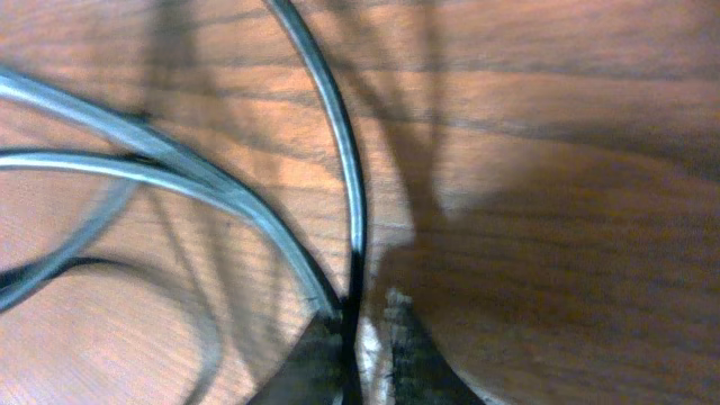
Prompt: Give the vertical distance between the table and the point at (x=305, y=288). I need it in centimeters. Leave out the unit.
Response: 0.0

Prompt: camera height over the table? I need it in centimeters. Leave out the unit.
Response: 9.4

